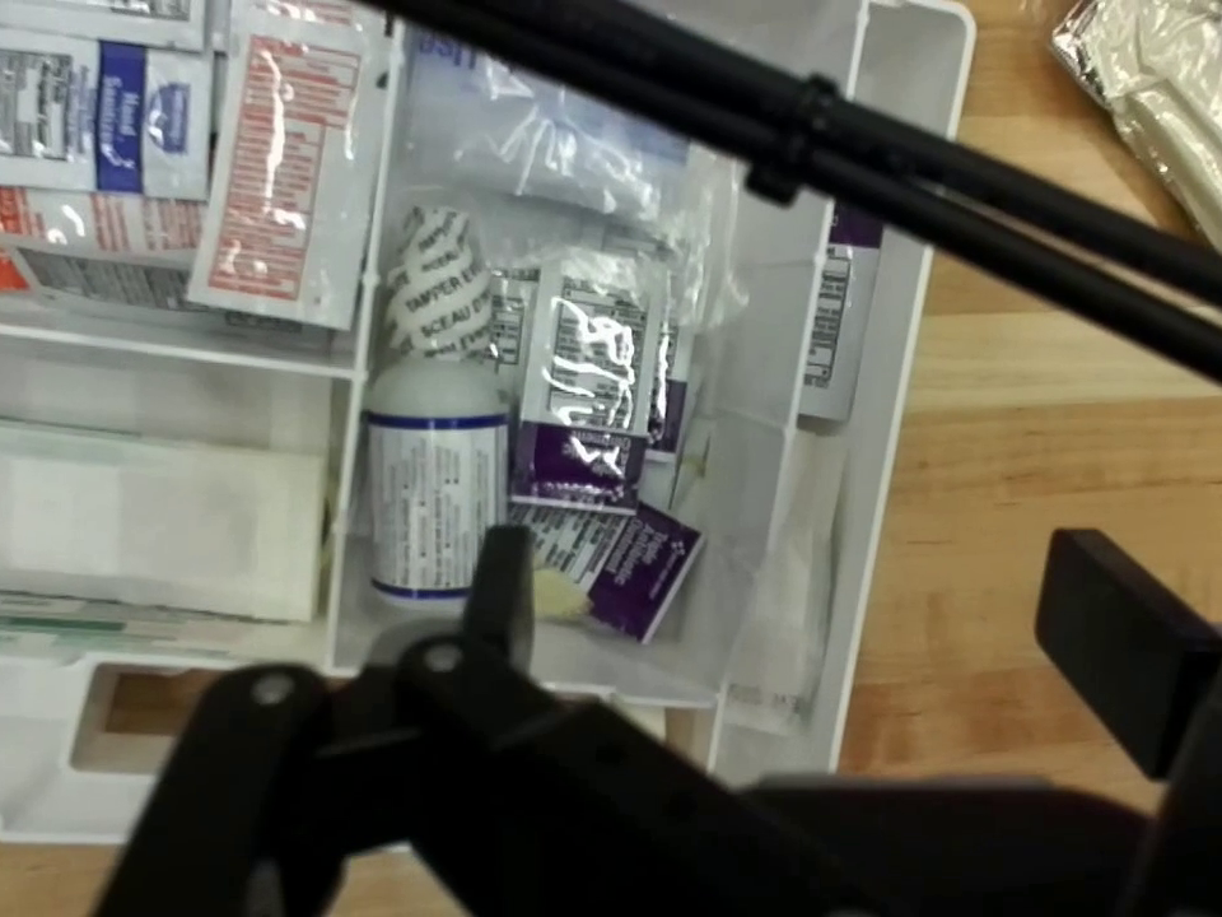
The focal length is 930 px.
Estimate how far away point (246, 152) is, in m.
0.207
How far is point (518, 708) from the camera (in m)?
0.101
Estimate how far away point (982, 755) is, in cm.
29.6
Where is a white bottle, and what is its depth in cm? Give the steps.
Pixel: (438, 412)
Endpoints: (437, 359), (437, 609)
Apparent span = 609 - 359 = 250 px
Real span ≈ 6.0 cm
Distance = focal length * real span / apparent span = 930 * 6.0 / 250 = 22.3 cm
